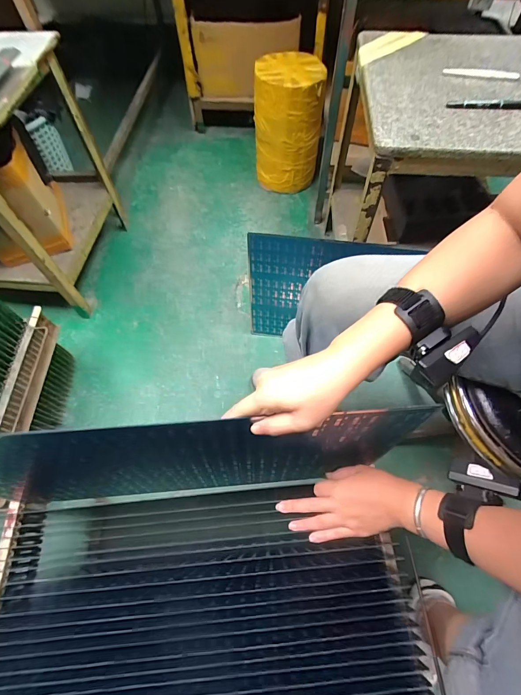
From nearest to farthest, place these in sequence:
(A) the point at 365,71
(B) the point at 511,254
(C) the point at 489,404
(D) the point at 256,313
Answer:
1. (B) the point at 511,254
2. (C) the point at 489,404
3. (A) the point at 365,71
4. (D) the point at 256,313

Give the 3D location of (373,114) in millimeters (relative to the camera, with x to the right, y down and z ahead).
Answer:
(188, -387, 558)

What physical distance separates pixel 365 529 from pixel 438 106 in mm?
693

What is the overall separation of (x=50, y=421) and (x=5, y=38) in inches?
33.40

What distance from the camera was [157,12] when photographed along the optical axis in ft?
4.669

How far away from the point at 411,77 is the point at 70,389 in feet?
3.382

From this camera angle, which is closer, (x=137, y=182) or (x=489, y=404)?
(x=489, y=404)

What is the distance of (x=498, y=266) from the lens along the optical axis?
289 millimetres

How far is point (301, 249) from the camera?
71.7 cm

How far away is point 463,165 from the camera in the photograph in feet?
1.778

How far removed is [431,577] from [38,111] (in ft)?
5.538

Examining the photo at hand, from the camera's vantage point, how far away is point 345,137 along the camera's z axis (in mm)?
870

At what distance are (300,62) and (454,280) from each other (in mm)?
1069

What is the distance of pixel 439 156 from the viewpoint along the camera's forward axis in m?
0.530

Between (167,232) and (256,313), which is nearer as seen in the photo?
(256,313)

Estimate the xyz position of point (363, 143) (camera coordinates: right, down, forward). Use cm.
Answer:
(35.9, -70.7, 116.0)

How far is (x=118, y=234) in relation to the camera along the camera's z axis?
1140mm

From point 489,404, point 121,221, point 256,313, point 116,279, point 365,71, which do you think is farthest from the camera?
point 121,221

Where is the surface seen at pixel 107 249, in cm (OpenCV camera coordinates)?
(-50.6, -32.3, 110.6)

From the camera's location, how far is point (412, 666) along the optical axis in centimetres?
46.4

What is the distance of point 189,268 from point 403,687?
3.503 feet

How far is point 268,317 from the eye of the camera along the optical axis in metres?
0.888

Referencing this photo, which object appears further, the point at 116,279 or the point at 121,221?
the point at 121,221
